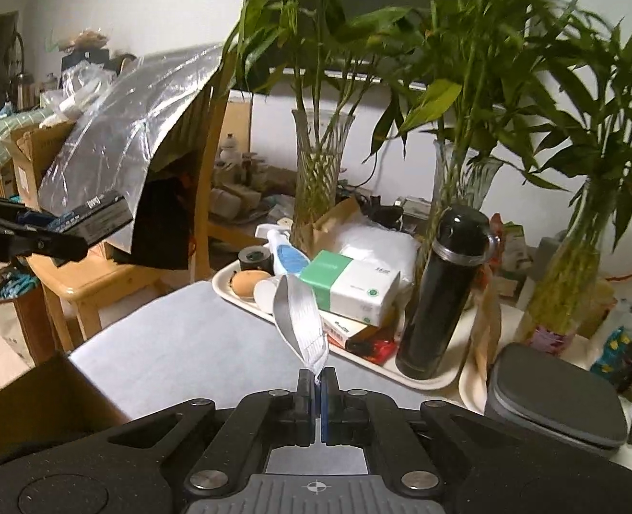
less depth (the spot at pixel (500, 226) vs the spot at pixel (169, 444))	spot at pixel (169, 444)
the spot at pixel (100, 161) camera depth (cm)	70.6
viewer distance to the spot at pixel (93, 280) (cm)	63.4
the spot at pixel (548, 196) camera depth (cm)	84.8
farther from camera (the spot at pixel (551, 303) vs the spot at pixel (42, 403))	spot at pixel (551, 303)
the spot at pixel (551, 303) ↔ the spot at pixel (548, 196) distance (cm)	52.6
